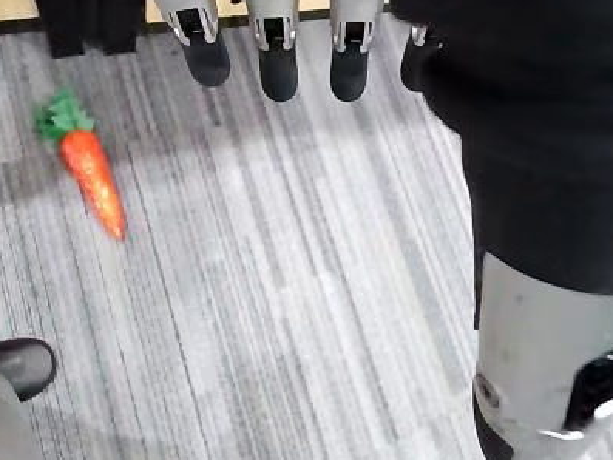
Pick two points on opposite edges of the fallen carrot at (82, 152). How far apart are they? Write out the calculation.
Physical span ≈ 17.7 cm
Edge pixels: (48, 101), (124, 215)
Span in the image = √((124 - 48)² + (215 - 101)²) = 137 px
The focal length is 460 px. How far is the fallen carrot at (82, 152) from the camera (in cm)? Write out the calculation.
Depth = focal length · physical span / span in the image = 460 · 17.7 / 137 = 59.4 cm
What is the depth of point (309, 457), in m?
0.605
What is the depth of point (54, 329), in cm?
55.7
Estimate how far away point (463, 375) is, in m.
0.700
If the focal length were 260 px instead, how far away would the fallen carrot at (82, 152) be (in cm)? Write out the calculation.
Depth = focal length · physical span / span in the image = 260 · 17.7 / 137 = 33.6 cm
